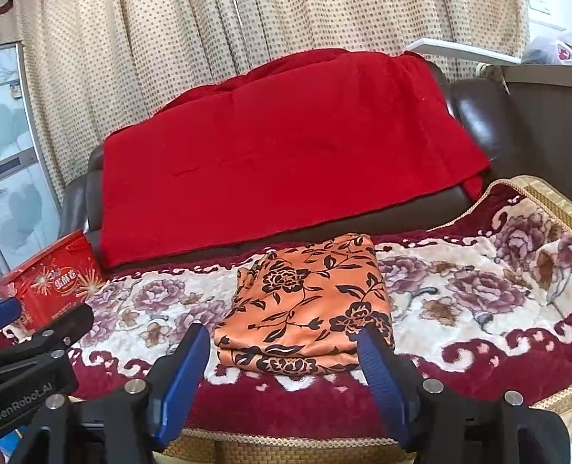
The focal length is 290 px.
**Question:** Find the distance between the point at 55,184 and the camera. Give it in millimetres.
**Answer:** About 1207 mm

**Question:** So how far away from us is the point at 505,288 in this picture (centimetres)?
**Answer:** About 40.1 cm

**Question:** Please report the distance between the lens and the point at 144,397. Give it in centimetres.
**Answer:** About 6.8 cm

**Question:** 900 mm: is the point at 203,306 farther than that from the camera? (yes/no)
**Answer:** No

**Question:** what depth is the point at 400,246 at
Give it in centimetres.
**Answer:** About 61.7 cm

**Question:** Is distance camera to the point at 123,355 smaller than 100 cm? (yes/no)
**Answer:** Yes

